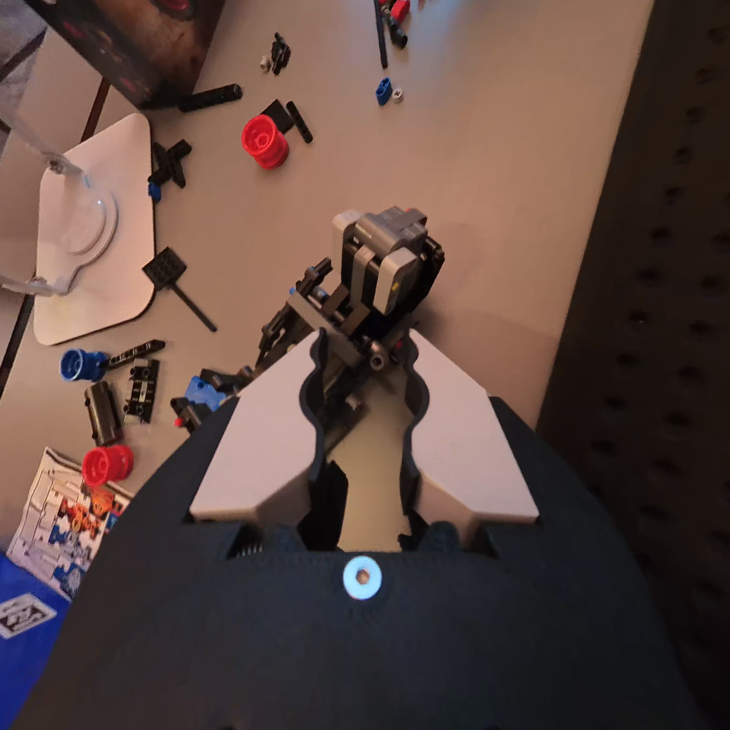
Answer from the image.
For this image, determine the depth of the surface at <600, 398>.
15.0 centimetres
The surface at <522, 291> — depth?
18.6 centimetres
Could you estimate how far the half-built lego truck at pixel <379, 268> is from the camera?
12.7 centimetres
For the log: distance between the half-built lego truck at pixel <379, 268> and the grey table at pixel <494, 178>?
13.5 centimetres
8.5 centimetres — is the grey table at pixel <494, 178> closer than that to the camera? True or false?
False
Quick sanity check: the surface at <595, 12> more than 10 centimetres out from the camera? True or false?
True
